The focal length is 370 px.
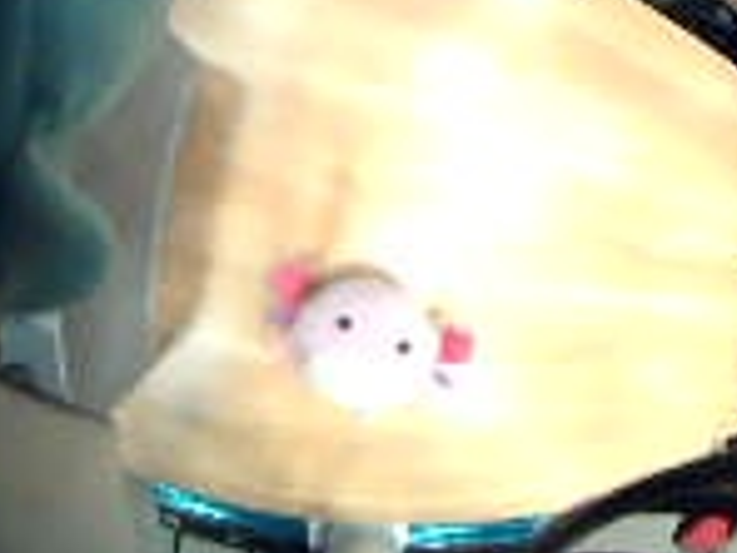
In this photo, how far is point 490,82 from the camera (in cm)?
34.9

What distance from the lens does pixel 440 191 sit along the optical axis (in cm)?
37.5

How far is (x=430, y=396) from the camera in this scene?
0.419m

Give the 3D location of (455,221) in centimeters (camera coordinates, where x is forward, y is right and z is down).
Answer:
(38.1, 8.8, -5.4)

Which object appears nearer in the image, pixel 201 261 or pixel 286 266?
pixel 286 266

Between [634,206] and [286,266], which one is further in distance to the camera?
[634,206]

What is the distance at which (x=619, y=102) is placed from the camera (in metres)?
0.353

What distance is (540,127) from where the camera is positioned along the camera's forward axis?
0.360 m

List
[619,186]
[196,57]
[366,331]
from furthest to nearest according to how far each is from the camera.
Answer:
[619,186], [196,57], [366,331]

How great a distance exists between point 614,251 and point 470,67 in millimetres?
289

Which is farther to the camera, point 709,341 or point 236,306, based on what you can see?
point 709,341

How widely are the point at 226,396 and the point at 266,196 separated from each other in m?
0.212

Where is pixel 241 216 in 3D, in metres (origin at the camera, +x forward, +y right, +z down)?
(0.376, -0.125, -0.051)

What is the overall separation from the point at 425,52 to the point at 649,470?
69.1 centimetres

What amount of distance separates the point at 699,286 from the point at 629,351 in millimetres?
158

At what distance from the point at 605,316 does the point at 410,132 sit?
326 mm

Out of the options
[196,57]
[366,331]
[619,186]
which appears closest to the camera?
[366,331]

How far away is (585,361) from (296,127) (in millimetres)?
425

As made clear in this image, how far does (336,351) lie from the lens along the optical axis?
0.311m

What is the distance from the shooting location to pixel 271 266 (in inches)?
15.19

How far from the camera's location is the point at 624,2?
320 millimetres

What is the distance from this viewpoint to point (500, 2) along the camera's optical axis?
328mm

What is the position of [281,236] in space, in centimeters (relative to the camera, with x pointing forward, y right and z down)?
(38.0, -8.5, -3.5)
